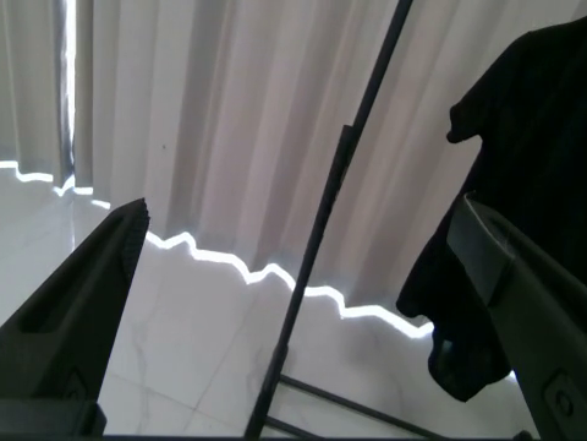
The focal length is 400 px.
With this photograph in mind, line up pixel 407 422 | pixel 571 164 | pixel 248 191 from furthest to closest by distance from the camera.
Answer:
1. pixel 248 191
2. pixel 407 422
3. pixel 571 164

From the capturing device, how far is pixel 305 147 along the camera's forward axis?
126.7 centimetres

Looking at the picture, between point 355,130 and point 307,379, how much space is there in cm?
72.5

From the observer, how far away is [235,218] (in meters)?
1.38

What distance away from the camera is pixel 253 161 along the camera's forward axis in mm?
1282

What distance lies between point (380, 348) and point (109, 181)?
1.09 meters

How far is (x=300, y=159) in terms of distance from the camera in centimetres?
128.3

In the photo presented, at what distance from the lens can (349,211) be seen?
1303mm

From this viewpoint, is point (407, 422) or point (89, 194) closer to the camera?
point (407, 422)

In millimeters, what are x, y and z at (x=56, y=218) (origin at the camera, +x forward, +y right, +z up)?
(1323, -822, 6)

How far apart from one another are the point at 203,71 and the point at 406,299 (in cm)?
86.9

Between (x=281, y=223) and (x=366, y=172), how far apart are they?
0.33 meters

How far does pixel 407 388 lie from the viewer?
1.17 meters

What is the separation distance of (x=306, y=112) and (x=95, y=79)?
2.330 feet

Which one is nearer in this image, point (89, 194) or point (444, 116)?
point (444, 116)

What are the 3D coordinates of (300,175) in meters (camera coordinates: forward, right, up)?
(1.313, 0.020, 0.146)

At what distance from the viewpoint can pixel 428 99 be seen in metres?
1.10

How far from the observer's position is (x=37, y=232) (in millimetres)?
1245

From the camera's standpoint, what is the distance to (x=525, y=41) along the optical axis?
26.83 inches

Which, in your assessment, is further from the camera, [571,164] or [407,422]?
[407,422]

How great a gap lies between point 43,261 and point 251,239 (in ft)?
2.13

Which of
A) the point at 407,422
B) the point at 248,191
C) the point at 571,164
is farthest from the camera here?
the point at 248,191

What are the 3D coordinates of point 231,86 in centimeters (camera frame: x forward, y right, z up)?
(119.1, -18.7, 40.5)
